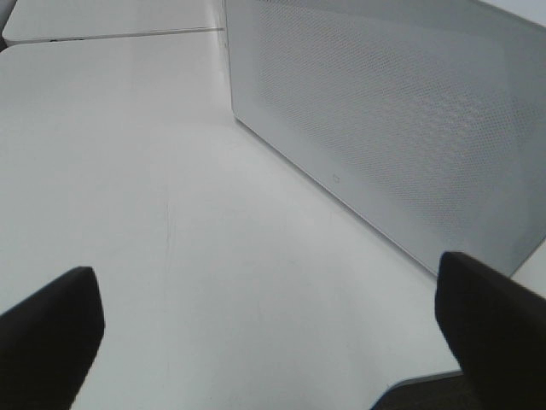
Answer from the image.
The point at (206,194) is how far from the camera in inches? -> ~18.5 inches
The point at (421,37) is how far from the camera in inches? -> ~11.0 inches
The point at (466,273) is how far from the camera in inches? -> ~4.1 inches
The point at (49,396) is how far from the camera in inches? -> ~3.7 inches
The point at (522,371) is how far from the camera in inches? -> ~3.4 inches
The point at (49,144) is how far from the camera in inches? -> ~20.6 inches
The point at (450,226) — depth in inches? -> ~13.6 inches
Not the pixel distance, the real one: how far is the point at (49,144) from the point at (421,37) in inches? -> ~17.7 inches
